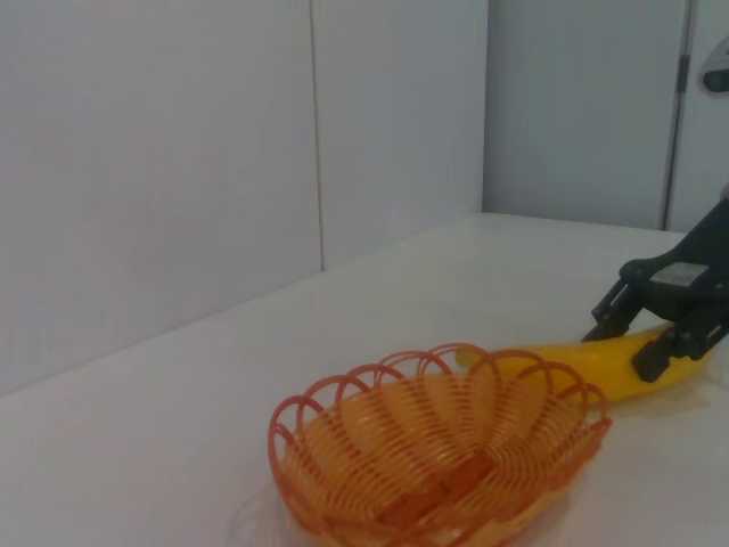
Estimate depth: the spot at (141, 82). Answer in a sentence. The spot at (141, 82) has a depth from the camera of 49.1 cm.
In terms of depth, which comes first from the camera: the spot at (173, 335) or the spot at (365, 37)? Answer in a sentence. Between the spot at (173, 335) and the spot at (365, 37), the lens is nearest to the spot at (173, 335).
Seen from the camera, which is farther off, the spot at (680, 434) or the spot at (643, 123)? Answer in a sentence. When the spot at (680, 434) and the spot at (643, 123) are compared by camera distance, the farther is the spot at (643, 123).
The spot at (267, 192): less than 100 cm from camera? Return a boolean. True
